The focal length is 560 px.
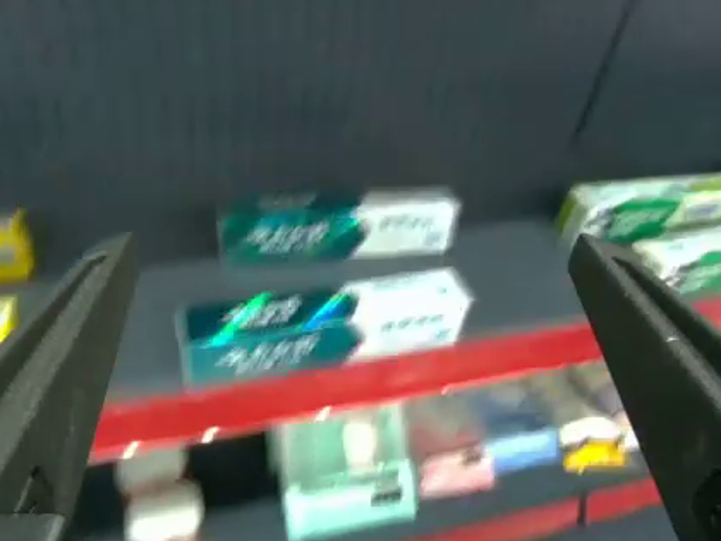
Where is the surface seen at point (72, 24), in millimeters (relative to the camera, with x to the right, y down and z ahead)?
(-255, -218, 481)

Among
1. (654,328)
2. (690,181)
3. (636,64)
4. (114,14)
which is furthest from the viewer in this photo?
(636,64)

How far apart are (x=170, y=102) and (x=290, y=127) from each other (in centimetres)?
13.0

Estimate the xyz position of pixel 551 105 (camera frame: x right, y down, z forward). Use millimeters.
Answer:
(235, -203, 716)

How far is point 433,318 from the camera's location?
43.1 cm

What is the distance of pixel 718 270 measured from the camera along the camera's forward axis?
51.9 cm

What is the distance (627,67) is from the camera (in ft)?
2.375

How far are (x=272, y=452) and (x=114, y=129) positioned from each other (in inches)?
17.26

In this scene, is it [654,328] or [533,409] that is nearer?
[654,328]

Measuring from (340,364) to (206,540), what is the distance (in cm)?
40.5

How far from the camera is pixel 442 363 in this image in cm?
45.2

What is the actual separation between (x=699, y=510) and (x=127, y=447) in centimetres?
37.7

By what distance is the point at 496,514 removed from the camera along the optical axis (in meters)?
0.771

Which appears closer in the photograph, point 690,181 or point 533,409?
point 690,181

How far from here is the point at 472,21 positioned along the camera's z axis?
617 mm

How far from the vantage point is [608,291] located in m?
0.118

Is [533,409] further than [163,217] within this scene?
Yes

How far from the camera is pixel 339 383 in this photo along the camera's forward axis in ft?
1.397

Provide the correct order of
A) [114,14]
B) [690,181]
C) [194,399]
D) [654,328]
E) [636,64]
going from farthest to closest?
[636,64]
[690,181]
[114,14]
[194,399]
[654,328]

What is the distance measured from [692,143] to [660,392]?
0.850 m

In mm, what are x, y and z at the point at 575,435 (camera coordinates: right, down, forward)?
(315, 243, 847)

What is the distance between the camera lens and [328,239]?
50.5cm

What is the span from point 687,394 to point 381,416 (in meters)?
0.666
